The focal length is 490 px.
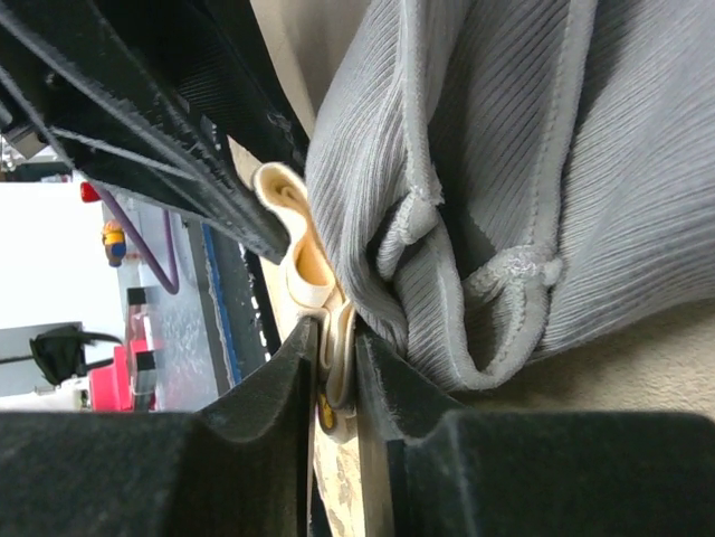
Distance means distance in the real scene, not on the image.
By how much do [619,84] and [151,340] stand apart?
756 millimetres

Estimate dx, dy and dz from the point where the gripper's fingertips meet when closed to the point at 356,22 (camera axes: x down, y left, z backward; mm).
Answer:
(-94, -6, -2)

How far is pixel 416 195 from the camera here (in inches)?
3.68

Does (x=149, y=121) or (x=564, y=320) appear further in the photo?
(x=149, y=121)

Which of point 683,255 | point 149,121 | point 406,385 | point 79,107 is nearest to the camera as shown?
point 683,255

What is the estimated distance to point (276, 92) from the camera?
0.466 feet

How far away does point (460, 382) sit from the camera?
101 mm

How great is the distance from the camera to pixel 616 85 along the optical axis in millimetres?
81

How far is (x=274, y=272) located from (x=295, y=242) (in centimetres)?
11.1

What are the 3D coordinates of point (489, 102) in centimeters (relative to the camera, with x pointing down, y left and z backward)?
(-3.2, -2.5, -9.5)

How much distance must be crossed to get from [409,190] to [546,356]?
0.041 meters

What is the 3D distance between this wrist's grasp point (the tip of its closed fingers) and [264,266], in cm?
11.3

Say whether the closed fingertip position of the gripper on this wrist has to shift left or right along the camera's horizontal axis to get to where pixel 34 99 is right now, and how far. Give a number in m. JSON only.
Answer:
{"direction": "left", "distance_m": 0.084}

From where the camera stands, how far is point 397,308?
0.375ft

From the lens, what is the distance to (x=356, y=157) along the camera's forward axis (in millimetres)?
99

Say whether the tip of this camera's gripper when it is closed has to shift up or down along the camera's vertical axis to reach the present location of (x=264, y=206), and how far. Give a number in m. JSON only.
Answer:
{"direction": "up", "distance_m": 0.035}

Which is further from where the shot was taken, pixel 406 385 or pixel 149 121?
pixel 149 121

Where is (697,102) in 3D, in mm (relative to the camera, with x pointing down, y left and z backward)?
(-23, -47, -68)

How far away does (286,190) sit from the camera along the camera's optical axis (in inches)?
5.29

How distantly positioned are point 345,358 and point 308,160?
50mm

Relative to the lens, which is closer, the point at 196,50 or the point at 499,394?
the point at 499,394

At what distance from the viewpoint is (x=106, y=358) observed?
235.0 cm

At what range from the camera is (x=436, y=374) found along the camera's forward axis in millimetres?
107

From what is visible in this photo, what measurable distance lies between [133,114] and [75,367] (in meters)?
2.596

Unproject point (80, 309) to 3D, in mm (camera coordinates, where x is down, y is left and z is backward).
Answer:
(205, 1393, -2384)

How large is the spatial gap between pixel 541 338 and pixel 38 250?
280.1 centimetres

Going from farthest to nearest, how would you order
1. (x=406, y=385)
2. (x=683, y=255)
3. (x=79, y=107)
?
1. (x=79, y=107)
2. (x=406, y=385)
3. (x=683, y=255)
